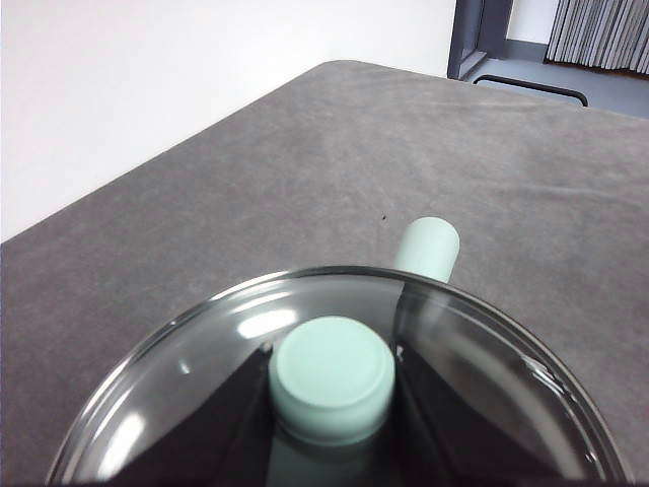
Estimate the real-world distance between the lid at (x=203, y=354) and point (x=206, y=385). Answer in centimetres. 1.2 centimeters.
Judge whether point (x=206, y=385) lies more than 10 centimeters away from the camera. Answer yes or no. Yes.
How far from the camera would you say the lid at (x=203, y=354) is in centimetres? 17.4 centimeters.
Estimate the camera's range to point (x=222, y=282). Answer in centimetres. 39.3 centimeters.
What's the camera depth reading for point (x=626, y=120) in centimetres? 61.7 centimeters.
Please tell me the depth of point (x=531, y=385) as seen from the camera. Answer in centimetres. 15.6 centimeters.
